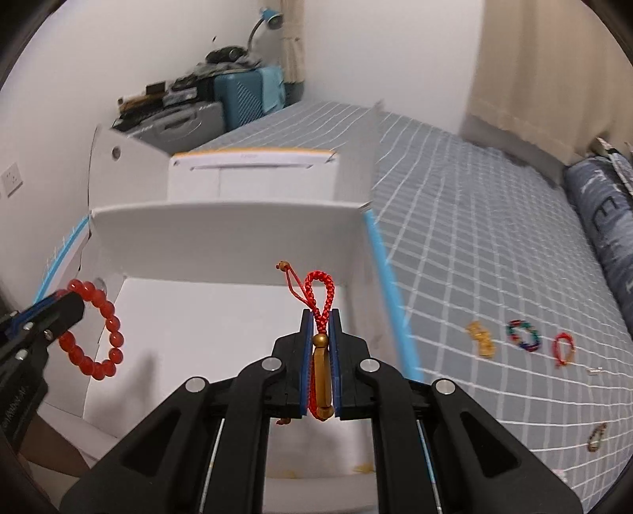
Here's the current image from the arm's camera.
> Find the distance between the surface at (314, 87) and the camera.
Approximately 1.066 meters.
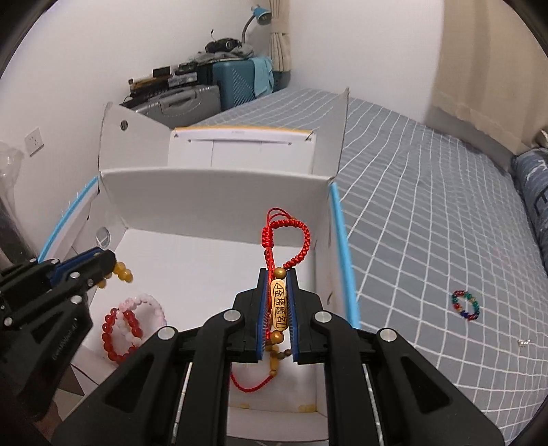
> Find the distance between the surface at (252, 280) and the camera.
Approximately 0.264 meters.
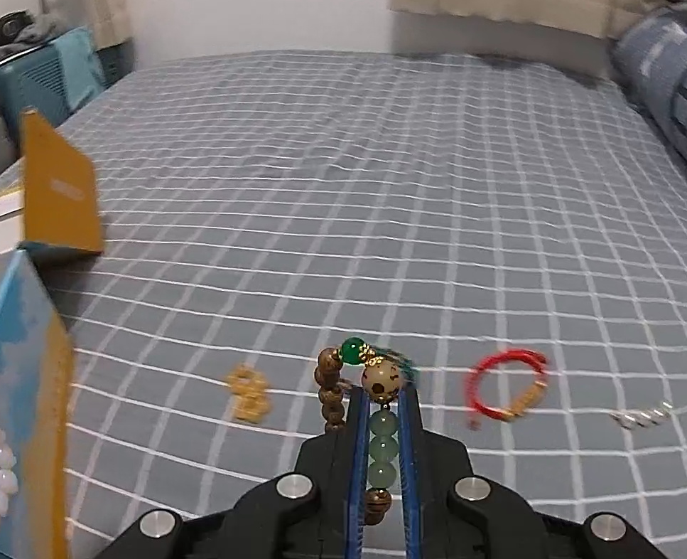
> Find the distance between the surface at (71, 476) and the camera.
Approximately 0.264 meters.
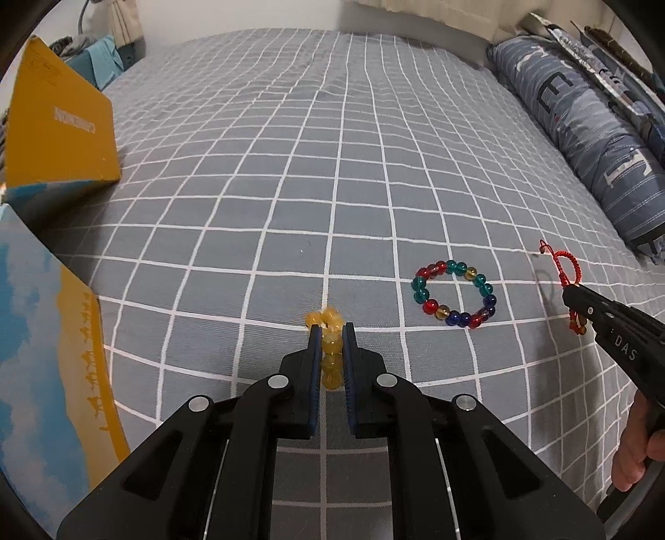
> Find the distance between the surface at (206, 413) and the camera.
Approximately 0.056 meters.
